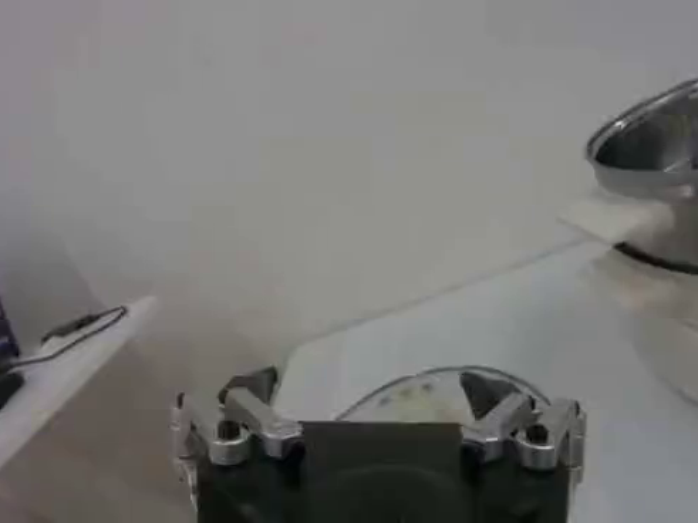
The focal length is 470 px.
Q1. Of the cover at (421, 391) and the surface at (39, 196), which sits deeper in the scene?
A1. the surface at (39, 196)

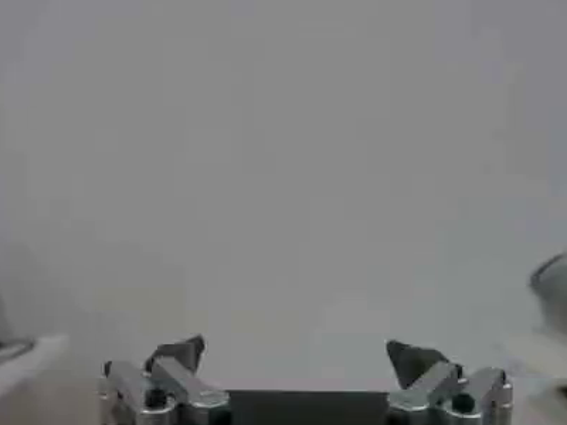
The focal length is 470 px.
Q2. Of the surface at (489, 81) and the surface at (535, 398), which sits deeper in the scene?
A2. the surface at (489, 81)

